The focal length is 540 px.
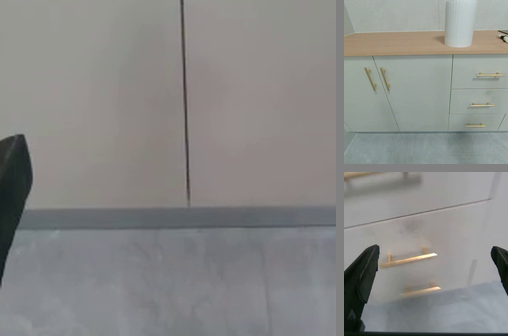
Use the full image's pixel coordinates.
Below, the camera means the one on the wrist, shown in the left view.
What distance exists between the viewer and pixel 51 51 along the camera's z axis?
67.3cm

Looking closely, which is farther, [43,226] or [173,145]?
[43,226]

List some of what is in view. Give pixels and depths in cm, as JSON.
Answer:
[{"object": "double cupboard doors", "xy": [325, 22], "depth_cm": 63.7}, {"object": "tiled floor", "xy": [208, 317], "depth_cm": 86.9}]

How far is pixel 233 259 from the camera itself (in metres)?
0.94

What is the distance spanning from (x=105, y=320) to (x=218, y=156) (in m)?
0.33

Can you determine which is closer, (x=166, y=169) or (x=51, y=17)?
(x=51, y=17)

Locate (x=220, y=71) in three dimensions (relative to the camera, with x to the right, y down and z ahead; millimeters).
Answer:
(68, -125, 690)

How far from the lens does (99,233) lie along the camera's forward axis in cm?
98.5

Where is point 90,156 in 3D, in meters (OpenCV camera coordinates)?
(-0.113, -0.017, 0.798)

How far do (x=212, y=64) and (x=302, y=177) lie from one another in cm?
25.6

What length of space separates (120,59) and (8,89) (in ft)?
0.51

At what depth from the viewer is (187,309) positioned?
2.894 ft

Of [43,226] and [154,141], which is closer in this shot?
[154,141]

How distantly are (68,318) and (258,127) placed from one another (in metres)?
0.44

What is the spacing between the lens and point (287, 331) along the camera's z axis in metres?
0.84

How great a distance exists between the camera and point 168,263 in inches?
37.06

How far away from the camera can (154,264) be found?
94.0cm

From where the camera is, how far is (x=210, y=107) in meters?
0.73
